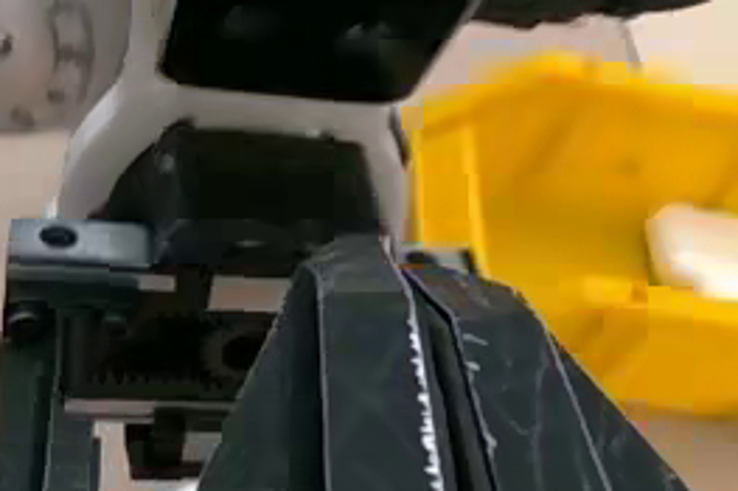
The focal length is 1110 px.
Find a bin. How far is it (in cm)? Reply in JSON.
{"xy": [559, 206], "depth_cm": 45.5}
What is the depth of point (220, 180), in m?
0.169
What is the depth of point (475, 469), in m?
0.065
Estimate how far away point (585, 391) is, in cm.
7.2
